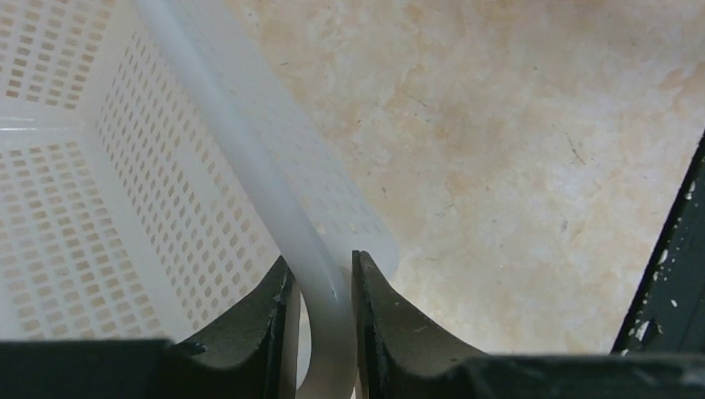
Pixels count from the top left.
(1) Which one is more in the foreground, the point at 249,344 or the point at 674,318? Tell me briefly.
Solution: The point at 249,344, it seems.
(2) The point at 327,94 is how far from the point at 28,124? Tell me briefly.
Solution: Close to 231 mm.
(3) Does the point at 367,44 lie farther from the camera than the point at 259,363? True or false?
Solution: true
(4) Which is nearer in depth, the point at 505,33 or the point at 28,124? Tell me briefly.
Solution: I'd say the point at 28,124.
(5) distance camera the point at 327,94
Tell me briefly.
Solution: 403 mm or so.
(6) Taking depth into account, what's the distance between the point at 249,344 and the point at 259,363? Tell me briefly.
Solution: roughly 6 mm
